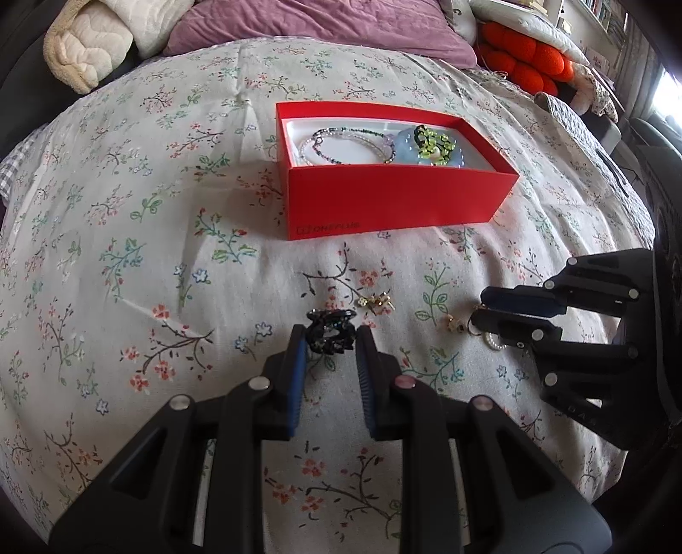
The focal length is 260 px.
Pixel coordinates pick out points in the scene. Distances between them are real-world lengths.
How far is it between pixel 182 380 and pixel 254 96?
11.95 inches

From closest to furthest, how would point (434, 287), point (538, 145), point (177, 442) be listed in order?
point (177, 442)
point (434, 287)
point (538, 145)

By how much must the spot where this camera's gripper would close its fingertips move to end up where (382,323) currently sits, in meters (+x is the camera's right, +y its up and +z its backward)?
(0.030, 0.003, -0.015)

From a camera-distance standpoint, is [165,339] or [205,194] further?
[205,194]

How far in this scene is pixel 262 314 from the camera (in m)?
0.14

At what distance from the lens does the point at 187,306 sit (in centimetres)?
13.0

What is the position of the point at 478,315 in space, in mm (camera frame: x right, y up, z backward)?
(92, -29, -142)

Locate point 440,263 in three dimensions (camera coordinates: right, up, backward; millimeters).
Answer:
(76, 3, -169)

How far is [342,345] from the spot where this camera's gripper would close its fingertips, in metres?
0.02

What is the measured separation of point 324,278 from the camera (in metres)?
0.15

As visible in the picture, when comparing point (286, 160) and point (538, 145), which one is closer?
point (286, 160)

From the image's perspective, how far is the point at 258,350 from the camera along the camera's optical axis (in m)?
0.12

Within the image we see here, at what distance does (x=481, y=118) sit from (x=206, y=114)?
0.41m

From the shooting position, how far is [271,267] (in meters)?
0.15

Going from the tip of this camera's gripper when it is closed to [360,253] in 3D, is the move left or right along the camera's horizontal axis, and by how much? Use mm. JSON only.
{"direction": "right", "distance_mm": 20}

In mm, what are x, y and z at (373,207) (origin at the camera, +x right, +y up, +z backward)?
(27, 37, -158)

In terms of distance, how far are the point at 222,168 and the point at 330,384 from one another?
0.18 meters

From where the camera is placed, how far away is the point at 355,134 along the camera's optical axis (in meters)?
0.18

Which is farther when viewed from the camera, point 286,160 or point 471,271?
point 471,271

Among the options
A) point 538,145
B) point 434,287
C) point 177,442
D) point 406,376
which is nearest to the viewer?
point 177,442

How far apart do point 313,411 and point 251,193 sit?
151mm

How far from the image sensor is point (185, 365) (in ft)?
0.38

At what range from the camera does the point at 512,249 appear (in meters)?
0.18

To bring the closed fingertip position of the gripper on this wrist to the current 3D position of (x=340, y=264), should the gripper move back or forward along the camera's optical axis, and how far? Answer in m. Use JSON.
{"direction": "forward", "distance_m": 0.029}

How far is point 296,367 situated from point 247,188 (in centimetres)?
14.3

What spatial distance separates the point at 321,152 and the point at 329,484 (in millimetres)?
195

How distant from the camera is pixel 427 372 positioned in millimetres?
132
